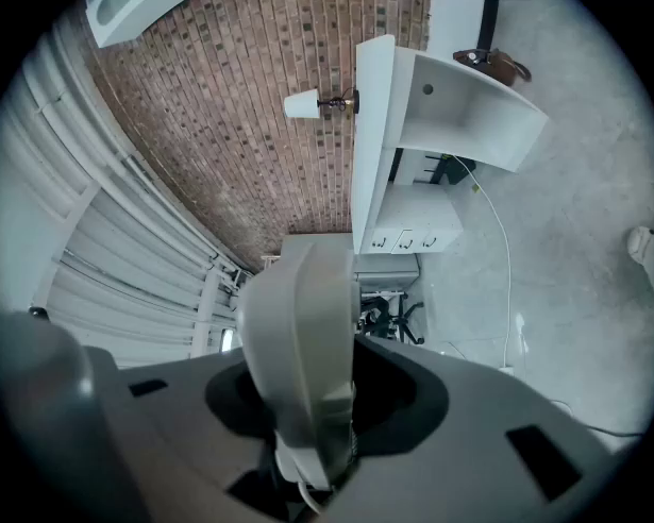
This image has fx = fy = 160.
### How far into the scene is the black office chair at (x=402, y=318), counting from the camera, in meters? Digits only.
1.610

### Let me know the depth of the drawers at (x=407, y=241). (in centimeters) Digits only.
102.3

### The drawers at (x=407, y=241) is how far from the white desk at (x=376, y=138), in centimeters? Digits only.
73.8

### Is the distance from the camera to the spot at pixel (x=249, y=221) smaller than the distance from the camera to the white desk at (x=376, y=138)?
No.

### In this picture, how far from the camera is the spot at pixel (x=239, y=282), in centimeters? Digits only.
260.8

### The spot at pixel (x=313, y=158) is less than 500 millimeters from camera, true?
No.

